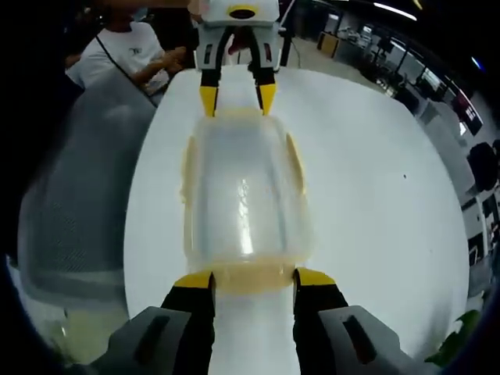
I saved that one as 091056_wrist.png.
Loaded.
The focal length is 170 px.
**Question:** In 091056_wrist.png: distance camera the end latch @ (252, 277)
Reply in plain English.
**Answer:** Looking through the camera, the end latch @ (252, 277) is about 116 millimeters away.

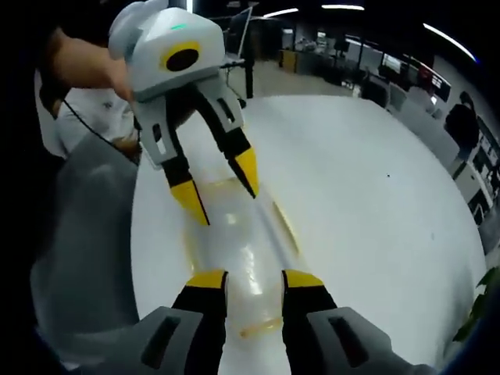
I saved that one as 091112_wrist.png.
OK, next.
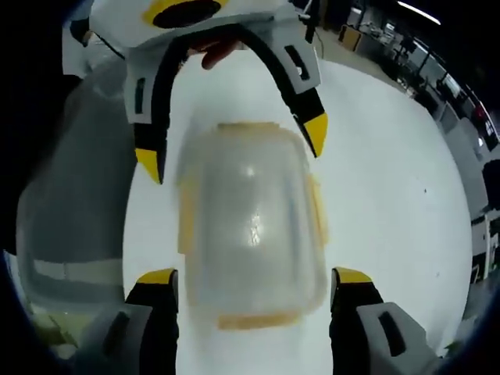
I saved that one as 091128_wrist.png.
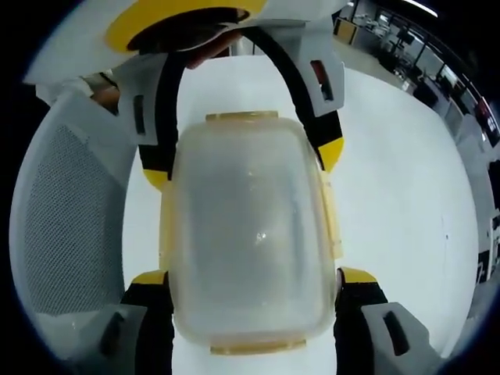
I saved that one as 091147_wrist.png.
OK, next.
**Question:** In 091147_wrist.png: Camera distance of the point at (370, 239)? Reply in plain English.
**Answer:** The depth at the point at (370, 239) is 165 millimeters.

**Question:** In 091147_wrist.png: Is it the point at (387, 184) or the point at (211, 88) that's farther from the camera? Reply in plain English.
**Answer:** Of the point at (387, 184) and the point at (211, 88), the more distant from the viewpoint is the point at (211, 88).

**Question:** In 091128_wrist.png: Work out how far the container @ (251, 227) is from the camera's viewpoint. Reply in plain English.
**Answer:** The estimated depth of the container @ (251, 227) from the camera is 196 millimeters.

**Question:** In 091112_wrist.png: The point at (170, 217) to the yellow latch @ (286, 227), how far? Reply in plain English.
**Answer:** The real-world distance between the point at (170, 217) and the yellow latch @ (286, 227) is approximately 197 millimeters.

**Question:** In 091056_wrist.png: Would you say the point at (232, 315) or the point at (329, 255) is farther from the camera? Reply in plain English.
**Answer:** For the point at (232, 315) versus the point at (329, 255), the deeper object is the point at (329, 255).

